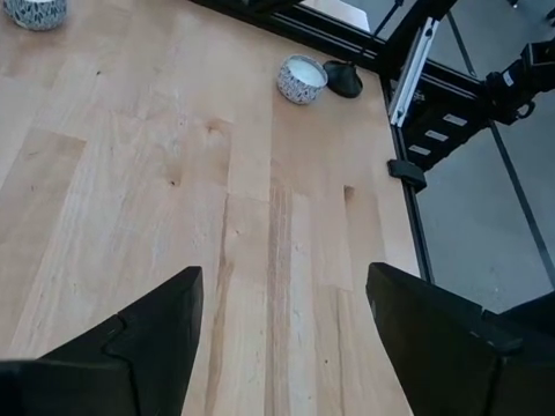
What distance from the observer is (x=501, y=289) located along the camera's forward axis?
70.79 inches

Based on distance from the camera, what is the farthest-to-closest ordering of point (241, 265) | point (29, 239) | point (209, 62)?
1. point (209, 62)
2. point (241, 265)
3. point (29, 239)

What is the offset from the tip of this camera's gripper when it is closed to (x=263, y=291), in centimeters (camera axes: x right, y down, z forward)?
(-1.5, 5.5, 22.8)

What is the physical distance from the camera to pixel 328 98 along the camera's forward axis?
20.79 inches

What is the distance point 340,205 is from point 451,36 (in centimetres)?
327.5

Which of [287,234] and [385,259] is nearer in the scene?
[287,234]

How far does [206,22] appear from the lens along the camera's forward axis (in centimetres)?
50.0

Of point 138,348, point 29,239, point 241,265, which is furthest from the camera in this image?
point 241,265

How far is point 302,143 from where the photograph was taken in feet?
1.503

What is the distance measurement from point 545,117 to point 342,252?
3368mm

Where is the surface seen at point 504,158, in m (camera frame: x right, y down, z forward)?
(1.410, -0.306, 2.440)

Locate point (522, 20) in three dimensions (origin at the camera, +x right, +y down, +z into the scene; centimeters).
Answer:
(245.5, -189.5, 396.8)

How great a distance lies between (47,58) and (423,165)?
686mm

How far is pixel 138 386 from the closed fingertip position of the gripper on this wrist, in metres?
0.057

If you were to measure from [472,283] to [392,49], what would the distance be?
4.786ft

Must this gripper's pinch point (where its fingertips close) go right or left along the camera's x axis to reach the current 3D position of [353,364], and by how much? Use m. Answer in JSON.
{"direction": "right", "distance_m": 0.066}

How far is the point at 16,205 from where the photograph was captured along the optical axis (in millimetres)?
282

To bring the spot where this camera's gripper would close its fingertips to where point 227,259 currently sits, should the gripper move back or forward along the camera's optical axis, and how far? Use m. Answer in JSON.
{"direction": "forward", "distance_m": 0.228}

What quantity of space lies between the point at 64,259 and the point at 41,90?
0.177 meters

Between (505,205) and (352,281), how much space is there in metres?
2.162

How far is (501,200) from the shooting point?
7.182ft

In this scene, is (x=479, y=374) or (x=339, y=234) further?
(x=339, y=234)

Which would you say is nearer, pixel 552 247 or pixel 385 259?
pixel 385 259

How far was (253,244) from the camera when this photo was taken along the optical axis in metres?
0.358

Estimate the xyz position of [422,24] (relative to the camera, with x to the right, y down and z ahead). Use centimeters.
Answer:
(20.5, -26.1, 55.0)

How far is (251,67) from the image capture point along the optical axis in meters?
0.491

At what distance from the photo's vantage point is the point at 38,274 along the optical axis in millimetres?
265
